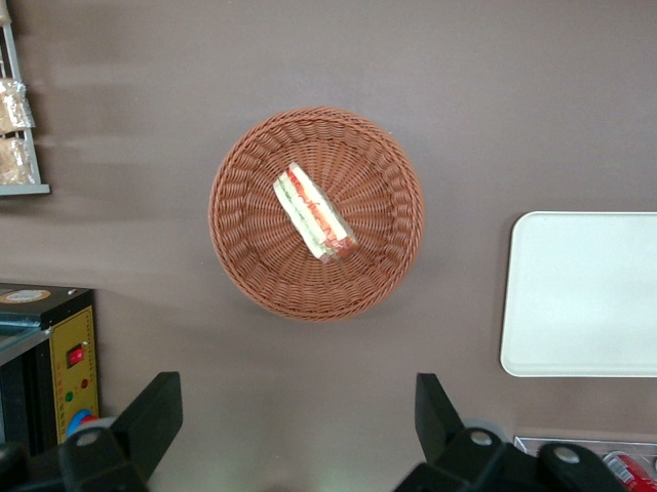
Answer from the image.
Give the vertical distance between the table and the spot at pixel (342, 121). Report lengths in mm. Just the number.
60
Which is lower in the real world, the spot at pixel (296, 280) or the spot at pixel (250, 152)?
spot at pixel (296, 280)
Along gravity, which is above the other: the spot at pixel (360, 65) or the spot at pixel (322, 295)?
spot at pixel (322, 295)
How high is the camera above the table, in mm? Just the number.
600
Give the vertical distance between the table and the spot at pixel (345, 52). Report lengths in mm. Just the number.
0
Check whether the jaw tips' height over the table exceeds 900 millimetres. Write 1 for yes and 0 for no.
0.
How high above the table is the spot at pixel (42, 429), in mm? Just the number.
130
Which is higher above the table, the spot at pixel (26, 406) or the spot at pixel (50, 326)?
spot at pixel (26, 406)
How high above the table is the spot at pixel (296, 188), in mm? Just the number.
65
